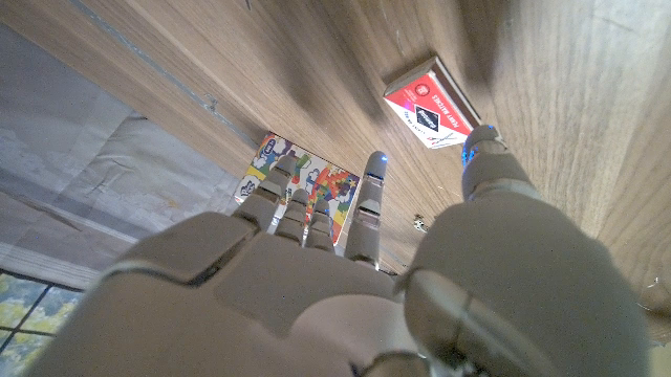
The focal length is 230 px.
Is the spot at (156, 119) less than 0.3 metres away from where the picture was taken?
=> no
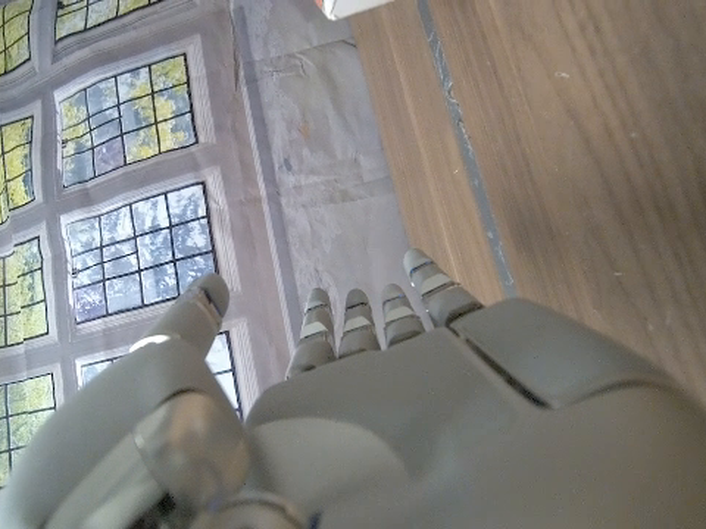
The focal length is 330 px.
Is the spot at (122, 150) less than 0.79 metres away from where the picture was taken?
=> yes
